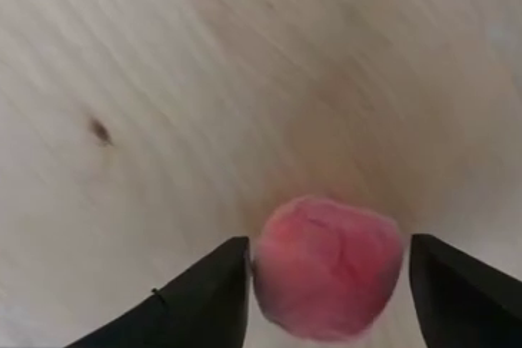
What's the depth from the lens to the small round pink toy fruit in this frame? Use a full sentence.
The image puts the small round pink toy fruit at a depth of 9.9 cm.
